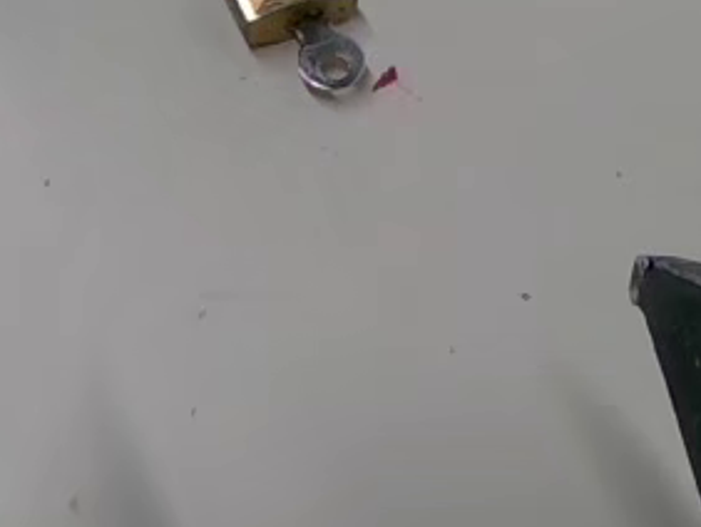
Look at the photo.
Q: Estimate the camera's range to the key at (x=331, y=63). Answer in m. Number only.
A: 0.188
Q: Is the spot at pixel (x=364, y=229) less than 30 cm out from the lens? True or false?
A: True
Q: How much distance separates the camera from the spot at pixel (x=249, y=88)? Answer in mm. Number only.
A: 185
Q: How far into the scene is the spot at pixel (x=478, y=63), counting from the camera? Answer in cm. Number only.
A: 19.3
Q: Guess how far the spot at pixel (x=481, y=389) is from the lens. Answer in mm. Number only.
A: 160
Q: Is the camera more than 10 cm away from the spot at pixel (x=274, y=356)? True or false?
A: True
